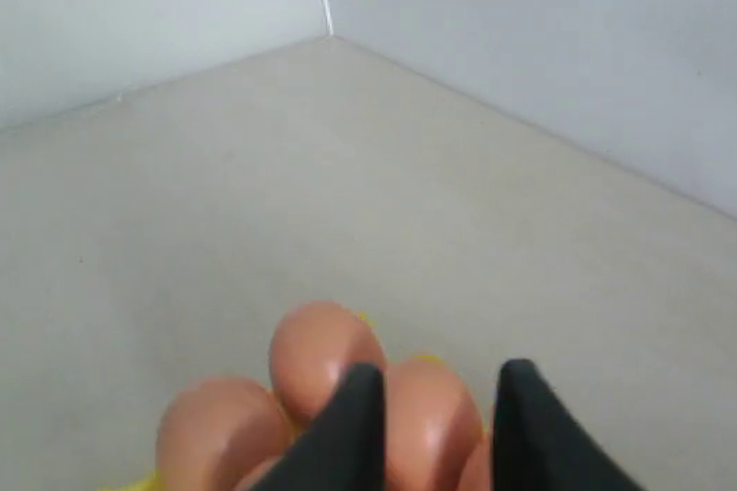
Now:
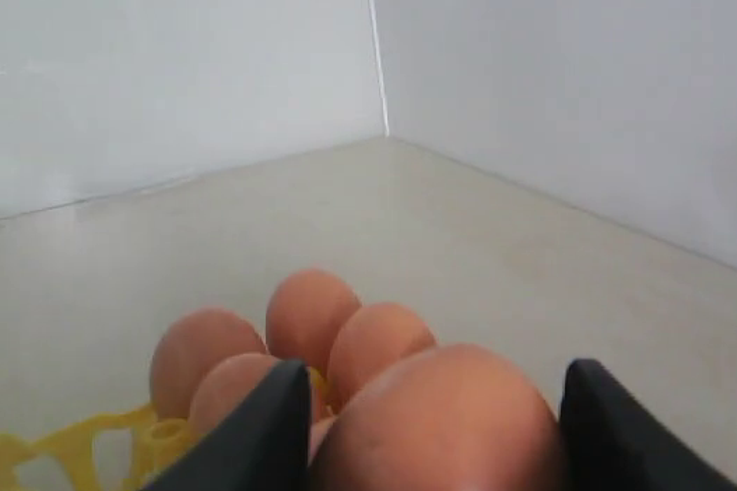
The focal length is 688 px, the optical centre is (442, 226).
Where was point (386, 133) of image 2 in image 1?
[330, 32]
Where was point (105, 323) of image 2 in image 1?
[63, 321]
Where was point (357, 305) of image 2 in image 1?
[371, 341]
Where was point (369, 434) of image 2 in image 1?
moved
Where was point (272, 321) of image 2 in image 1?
[278, 374]
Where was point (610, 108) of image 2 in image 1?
[599, 36]
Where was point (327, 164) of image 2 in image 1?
[270, 77]
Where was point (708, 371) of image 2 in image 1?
[726, 356]
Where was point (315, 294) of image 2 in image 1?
[325, 337]
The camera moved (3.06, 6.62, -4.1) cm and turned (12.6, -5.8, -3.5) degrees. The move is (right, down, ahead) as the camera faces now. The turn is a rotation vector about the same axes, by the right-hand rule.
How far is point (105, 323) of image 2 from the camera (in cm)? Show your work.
In image 1: (63, 321)
Lens distortion: small
With the camera's turn undone = (63, 321) rotated by (-12.6, 5.8, 3.5) degrees = (123, 452)
Shift in y = 452 − 323 = 129 px
Pixels from centre = 452 − 226 = 226 px
Depth = (focal length × move down − pixels from centre × move ahead) ÷ shift = (688 × 6.62 − 226 × (-4.1)) ÷ 129 = (4554.56 − (-926.6)) ÷ 129 = 5481.16 ÷ 129 = 42.5 cm
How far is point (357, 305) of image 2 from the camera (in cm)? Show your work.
In image 1: (371, 341)
Lens distortion: small
With the camera's turn undone = (371, 341) rotated by (-12.6, 5.8, 3.5) degrees = (427, 501)
Shift in y = 501 − 305 = 196 px
Pixels from centre = 501 − 226 = 275 px
Depth = (focal length × move down − pixels from centre × move ahead) ÷ shift = (688 × 6.62 − 275 × (-4.1)) ÷ 196 = (4554.56 − (-1127.5)) ÷ 196 = 5682.06 ÷ 196 = 29.0 cm
